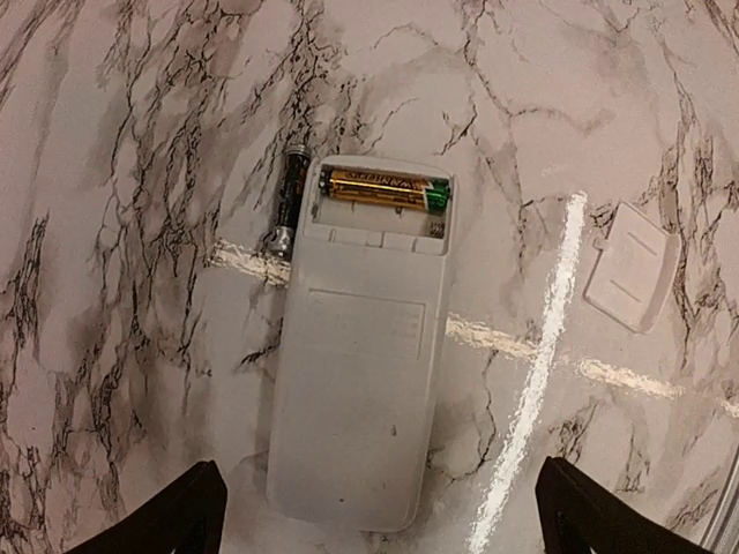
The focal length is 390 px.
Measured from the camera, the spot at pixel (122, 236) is 5.7 in away.
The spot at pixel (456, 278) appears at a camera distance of 5.6 in.
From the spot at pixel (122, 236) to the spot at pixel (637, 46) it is 10.9 in.
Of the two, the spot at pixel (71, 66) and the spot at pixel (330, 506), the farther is the spot at pixel (71, 66).
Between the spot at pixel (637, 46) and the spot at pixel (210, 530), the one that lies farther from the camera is the spot at pixel (637, 46).
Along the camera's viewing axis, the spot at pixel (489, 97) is 5.9 in out.
